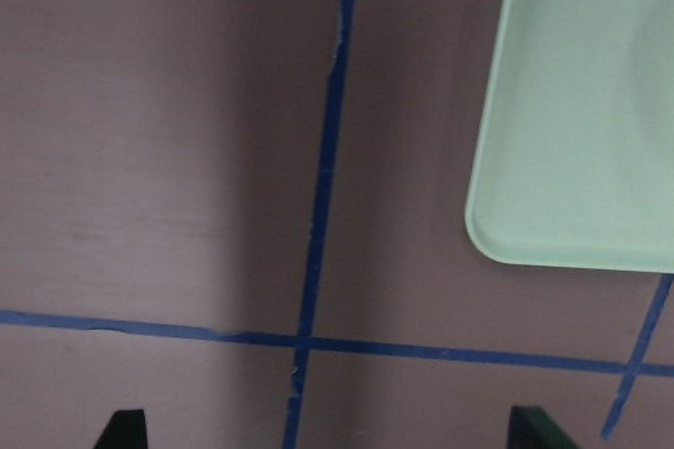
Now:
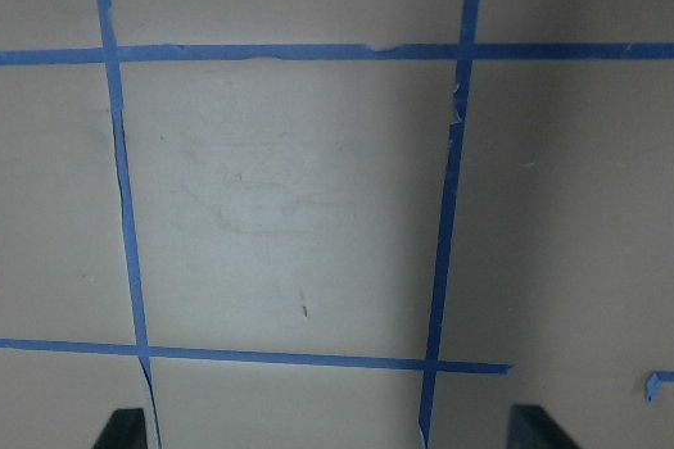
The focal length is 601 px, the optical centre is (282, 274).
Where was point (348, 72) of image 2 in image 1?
[191, 349]
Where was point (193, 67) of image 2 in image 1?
[33, 333]
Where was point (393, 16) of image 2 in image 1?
[236, 308]
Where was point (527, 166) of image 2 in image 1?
[355, 433]
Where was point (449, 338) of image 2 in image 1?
out of view
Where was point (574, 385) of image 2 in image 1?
out of view
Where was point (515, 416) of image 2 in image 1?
on the gripper
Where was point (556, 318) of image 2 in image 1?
out of view
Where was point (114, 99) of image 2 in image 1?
out of view
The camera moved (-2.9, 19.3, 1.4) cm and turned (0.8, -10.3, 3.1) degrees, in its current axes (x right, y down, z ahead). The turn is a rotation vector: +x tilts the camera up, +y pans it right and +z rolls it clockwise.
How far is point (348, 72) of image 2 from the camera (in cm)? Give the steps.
Match in image 1: (191, 349)
Lens distortion: small
Corrected for the turn = (191, 349) rotated by (-0.8, 10.3, -3.1) degrees = (304, 359)
Shift in y = 359 - 72 = 287 px
Pixels from centre = 359 - 274 = 85 px
Depth = (focal length * move down - pixels from centre * move ahead) / shift = (601 * 19.3 - 85 * 1.4) / 287 = (11599.3 - 119) / 287 = 11480.3 / 287 = 40.0 cm
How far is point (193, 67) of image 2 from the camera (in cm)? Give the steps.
Match in image 1: (33, 333)
Lens distortion: small
Corrected for the turn = (33, 333) rotated by (-0.8, 10.3, -3.1) degrees = (155, 348)
Shift in y = 348 - 67 = 281 px
Pixels from centre = 348 - 274 = 74 px
Depth = (focal length * move down - pixels from centre * move ahead) / shift = (601 * 19.3 - 74 * 1.4) / 281 = (11599.3 - 103.6) / 281 = 11495.7 / 281 = 40.9 cm
